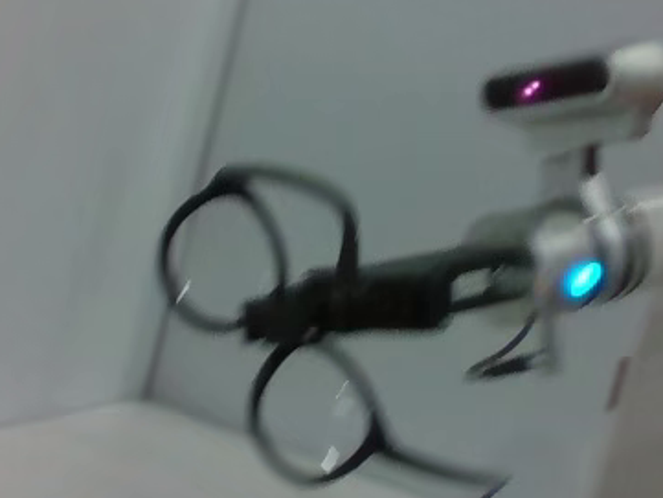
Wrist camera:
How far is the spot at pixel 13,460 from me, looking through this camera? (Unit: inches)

29.0 in

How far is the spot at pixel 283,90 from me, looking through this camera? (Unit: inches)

36.5 in

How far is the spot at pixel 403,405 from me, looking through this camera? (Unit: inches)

35.8 in

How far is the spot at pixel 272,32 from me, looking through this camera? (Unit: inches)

36.5 in

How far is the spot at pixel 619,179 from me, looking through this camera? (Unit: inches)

34.1 in

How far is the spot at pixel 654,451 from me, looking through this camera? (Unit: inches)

75.5 in

